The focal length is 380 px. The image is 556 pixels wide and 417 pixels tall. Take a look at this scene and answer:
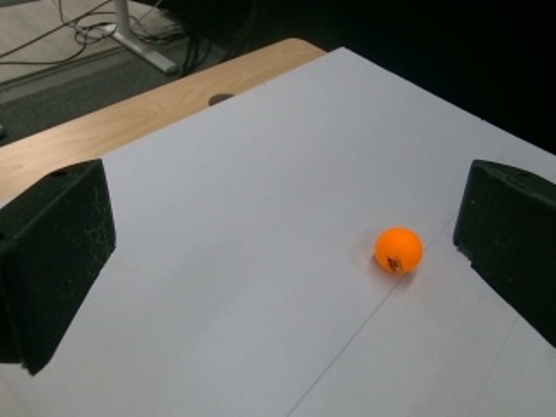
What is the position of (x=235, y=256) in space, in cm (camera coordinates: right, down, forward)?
(-3.8, 4.2, 33.0)

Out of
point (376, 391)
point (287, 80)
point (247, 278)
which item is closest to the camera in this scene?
point (376, 391)

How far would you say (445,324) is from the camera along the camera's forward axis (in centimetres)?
32.0

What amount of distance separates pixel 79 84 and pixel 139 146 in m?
1.509

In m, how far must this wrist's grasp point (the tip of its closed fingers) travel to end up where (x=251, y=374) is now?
0.199

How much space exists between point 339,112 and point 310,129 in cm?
6.5

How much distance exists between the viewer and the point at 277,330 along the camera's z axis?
0.951 ft

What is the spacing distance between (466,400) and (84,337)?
28.0cm

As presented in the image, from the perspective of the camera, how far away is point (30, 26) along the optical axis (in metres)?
1.905

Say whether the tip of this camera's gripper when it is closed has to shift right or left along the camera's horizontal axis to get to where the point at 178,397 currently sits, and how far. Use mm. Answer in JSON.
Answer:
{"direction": "left", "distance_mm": 66}

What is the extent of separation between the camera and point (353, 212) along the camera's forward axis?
0.390 meters

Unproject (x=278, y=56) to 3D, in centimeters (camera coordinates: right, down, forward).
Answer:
(0.1, -25.9, 64.2)

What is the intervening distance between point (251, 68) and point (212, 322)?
0.443m

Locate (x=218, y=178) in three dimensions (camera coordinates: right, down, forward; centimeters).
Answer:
(-6.3, -3.2, 39.1)

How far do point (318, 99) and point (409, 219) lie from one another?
22.3 cm

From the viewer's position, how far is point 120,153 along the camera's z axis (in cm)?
39.4

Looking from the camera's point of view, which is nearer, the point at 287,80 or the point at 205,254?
the point at 205,254

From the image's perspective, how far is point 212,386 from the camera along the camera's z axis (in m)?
0.254

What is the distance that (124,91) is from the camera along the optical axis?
1.651 m

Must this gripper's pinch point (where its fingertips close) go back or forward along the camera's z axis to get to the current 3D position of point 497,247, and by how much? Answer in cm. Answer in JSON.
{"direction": "back", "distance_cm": 2.4}

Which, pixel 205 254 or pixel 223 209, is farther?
pixel 223 209

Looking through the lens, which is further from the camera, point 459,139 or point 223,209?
point 459,139

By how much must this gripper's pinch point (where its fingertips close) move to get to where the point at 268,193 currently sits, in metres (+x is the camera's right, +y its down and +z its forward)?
(-0.010, -0.011, 0.280)

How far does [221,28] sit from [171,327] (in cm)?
189.7

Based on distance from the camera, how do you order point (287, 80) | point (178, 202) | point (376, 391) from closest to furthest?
point (376, 391) < point (178, 202) < point (287, 80)

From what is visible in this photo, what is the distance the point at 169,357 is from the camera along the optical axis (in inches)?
10.33

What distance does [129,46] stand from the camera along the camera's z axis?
1.873 meters
